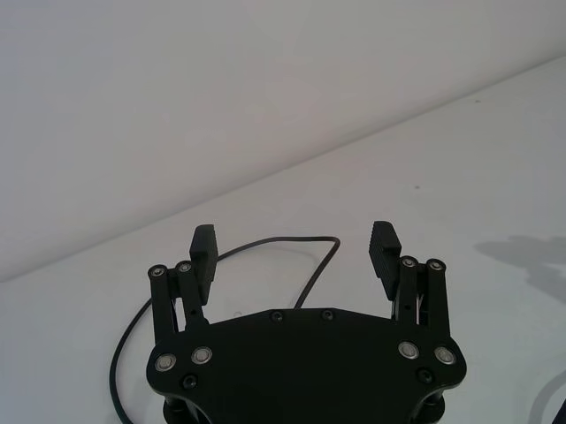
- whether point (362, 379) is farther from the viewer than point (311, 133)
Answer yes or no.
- no
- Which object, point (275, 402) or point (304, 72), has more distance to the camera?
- point (304, 72)
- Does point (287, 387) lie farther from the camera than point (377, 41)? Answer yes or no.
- no
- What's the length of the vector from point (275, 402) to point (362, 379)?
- approx. 26 mm
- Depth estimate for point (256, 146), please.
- approx. 520 mm
